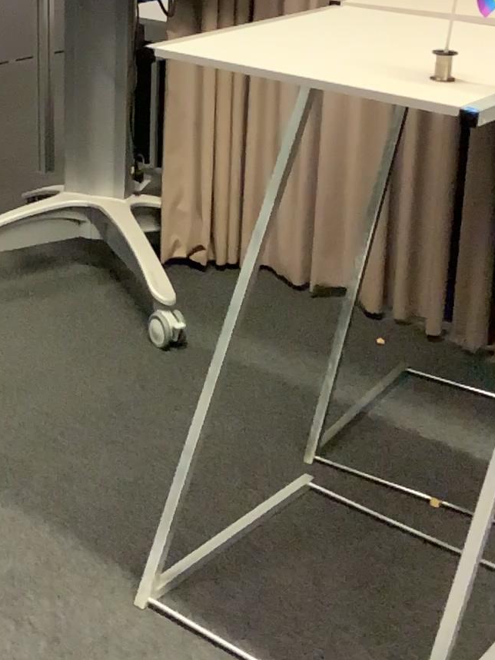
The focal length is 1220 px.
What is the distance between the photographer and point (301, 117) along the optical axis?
365 cm

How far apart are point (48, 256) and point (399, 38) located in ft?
7.03

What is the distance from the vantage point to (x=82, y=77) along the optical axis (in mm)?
3758

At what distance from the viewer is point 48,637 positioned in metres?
2.33

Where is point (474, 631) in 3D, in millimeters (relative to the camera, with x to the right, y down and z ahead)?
(416, 551, 2434)

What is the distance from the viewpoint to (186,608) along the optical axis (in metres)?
2.44

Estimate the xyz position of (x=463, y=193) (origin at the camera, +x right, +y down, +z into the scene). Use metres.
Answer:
(0.58, -0.37, 3.37)

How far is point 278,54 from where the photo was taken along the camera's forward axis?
1977 mm

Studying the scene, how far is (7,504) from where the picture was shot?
2.71 m

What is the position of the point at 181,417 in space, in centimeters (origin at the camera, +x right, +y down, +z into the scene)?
(-17, 22, 315)

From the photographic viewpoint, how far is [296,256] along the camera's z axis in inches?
152

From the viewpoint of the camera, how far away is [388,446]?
3.04 meters

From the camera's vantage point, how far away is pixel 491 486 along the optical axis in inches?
83.2
